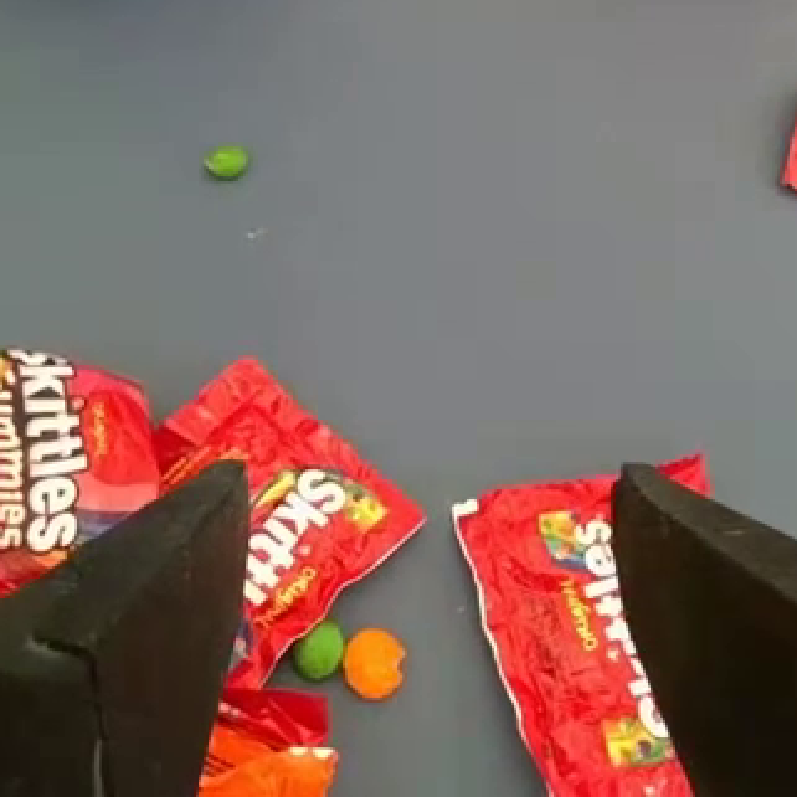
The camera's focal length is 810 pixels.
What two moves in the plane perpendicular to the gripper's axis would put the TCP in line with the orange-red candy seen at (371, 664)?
0.3 in left, then 3.4 in down

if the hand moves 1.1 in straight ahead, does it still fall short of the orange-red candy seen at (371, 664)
Yes

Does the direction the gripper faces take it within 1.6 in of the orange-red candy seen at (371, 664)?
No

